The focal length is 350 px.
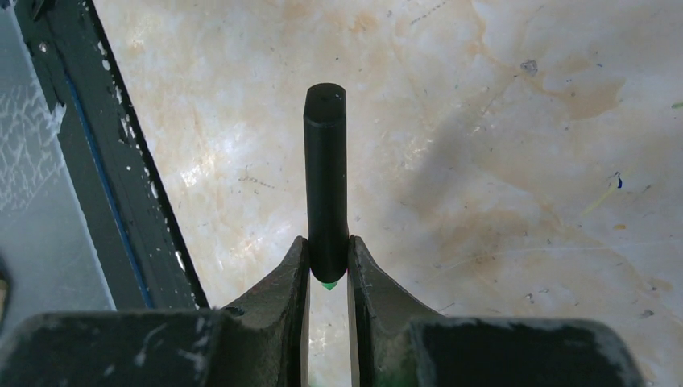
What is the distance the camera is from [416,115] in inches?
6.93

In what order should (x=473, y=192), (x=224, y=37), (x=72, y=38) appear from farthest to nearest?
(x=72, y=38) → (x=224, y=37) → (x=473, y=192)

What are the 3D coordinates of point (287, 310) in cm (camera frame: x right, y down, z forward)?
(-1.2, 2.4, 7.4)

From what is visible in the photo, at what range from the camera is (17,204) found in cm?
43.0

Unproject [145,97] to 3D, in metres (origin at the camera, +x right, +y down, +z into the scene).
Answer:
(-0.164, -0.082, 0.288)

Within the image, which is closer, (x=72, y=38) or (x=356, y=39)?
(x=356, y=39)

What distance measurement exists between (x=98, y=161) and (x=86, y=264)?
0.114 meters

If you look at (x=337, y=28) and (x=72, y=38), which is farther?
(x=72, y=38)

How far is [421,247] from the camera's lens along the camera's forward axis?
0.598 feet

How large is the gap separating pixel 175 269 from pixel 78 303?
0.597ft

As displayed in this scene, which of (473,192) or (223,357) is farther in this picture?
(473,192)

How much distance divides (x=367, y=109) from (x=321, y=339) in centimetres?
14.5

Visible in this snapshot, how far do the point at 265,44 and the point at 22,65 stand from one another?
0.349 meters

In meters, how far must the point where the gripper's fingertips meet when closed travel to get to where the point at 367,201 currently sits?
0.053

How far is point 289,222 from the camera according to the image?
22.5cm

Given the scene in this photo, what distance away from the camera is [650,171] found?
133 mm

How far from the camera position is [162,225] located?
0.293 m

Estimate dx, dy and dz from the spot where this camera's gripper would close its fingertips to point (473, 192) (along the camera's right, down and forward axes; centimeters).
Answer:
(6.7, -2.2, 1.7)

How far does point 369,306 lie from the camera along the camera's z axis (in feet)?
0.249

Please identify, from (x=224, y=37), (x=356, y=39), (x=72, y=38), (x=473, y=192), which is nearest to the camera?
(x=473, y=192)

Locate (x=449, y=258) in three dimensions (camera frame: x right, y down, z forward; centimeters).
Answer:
(5.5, 3.1, 17.6)

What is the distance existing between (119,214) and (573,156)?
1.166ft

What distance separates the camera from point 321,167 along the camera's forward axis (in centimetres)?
10.0

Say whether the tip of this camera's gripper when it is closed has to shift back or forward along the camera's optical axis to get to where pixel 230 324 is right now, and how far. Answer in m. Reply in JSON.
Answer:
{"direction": "back", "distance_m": 0.110}

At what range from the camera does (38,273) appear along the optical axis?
1.379 ft

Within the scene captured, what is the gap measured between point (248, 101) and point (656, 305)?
0.768 ft

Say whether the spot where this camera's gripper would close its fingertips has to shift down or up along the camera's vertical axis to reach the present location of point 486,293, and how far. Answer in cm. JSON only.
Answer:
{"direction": "down", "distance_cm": 2.7}
